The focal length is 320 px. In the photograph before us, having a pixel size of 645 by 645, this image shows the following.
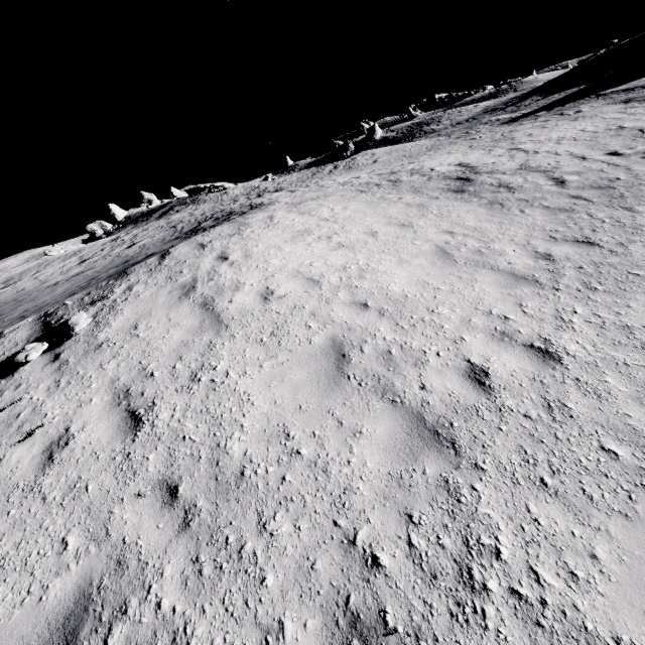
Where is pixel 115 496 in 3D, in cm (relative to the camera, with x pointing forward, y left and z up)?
(379, 243, -204)

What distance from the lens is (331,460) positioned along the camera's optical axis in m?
3.75

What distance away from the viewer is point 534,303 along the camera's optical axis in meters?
5.52

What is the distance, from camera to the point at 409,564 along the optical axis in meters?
2.88

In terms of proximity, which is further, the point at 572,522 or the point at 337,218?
the point at 337,218

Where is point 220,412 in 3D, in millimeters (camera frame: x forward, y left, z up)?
(4504, 1429, -1260)

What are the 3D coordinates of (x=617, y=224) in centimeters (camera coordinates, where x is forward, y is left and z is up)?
(738, -675, 225)

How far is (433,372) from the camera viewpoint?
4.57m

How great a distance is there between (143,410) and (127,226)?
42.3 m

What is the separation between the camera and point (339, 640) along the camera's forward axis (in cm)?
258

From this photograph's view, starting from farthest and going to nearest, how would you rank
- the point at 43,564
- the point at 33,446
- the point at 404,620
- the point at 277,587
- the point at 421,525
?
the point at 33,446 > the point at 43,564 > the point at 421,525 > the point at 277,587 > the point at 404,620

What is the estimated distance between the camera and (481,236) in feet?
26.6

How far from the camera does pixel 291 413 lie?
171 inches

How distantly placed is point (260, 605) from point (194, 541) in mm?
936

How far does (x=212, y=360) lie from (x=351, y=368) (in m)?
2.34

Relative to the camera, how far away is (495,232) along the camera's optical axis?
823 centimetres

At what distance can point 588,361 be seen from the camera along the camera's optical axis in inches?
171

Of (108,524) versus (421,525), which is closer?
(421,525)

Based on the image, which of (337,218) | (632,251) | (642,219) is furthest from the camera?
(337,218)

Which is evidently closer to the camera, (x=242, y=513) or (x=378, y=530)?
(x=378, y=530)

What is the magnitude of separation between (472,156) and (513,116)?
17.8m

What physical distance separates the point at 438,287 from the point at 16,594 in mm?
6966

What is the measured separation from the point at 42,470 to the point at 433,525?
15.9 feet
